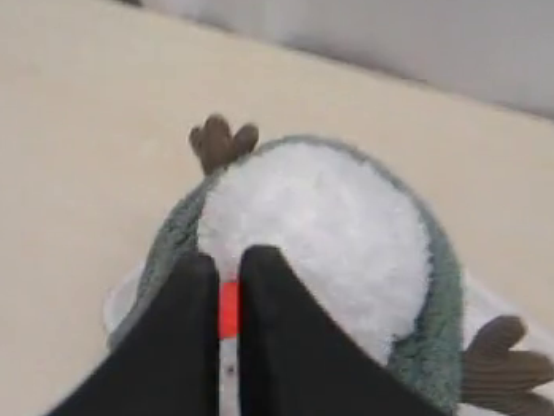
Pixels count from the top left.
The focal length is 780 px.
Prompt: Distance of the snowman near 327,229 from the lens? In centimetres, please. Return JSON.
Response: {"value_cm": 31.5}

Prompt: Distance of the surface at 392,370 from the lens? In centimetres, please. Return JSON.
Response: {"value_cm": 35.8}

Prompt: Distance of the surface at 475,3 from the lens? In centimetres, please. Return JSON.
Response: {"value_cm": 57.0}

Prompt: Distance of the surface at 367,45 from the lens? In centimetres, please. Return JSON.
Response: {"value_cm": 64.3}

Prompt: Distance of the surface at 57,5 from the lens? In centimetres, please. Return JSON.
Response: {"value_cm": 71.7}

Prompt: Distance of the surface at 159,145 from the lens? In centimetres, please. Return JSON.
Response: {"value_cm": 60.2}

